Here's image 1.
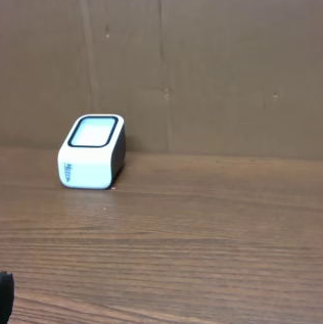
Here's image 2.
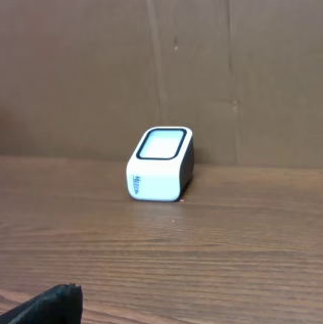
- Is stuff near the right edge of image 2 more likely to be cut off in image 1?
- No.
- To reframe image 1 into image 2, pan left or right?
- Left.
